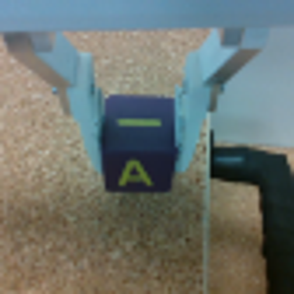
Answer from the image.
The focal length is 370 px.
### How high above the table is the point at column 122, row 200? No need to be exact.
0 mm

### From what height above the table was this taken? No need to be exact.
179 mm

